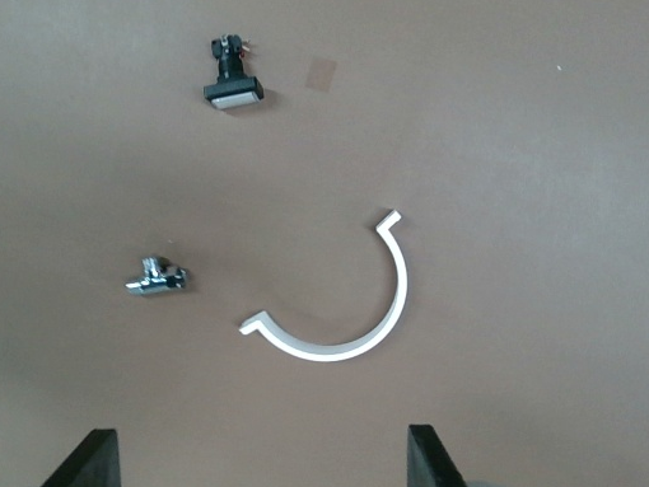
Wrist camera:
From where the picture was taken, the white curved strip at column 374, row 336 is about 19.3 in away.
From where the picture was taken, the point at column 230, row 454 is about 21.0 in away.
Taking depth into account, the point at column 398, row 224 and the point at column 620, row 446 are 12.6 in apart.
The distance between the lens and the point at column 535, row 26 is 17.9 in.
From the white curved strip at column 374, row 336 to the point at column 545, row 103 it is 10.6 in.
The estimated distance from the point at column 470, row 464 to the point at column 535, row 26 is 17.1 in.
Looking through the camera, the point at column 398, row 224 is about 19.2 in away.
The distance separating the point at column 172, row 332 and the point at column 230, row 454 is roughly 6.0 in.
